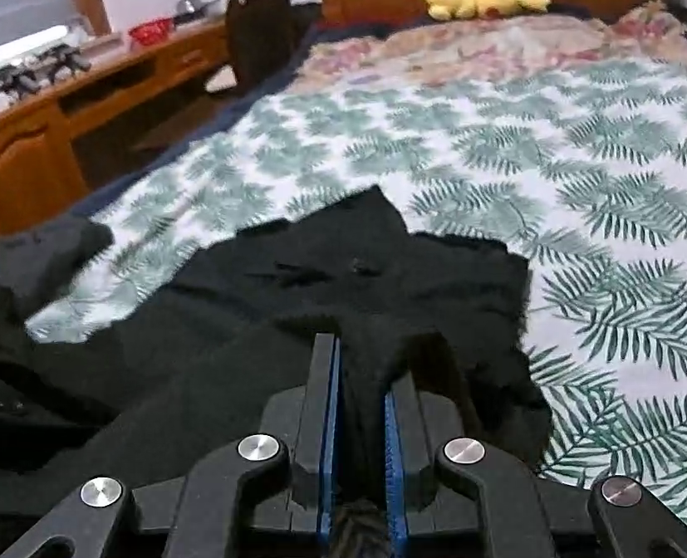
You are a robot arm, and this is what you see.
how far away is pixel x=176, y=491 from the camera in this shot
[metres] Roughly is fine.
0.08 metres.
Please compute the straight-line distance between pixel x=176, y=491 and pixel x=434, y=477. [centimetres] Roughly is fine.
4 centimetres.
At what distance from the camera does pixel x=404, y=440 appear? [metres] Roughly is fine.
0.09 metres.
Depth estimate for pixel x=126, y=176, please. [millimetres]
1110 millimetres.
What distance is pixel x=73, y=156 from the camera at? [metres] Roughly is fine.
1.47 metres.
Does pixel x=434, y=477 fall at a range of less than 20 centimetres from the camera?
Yes.
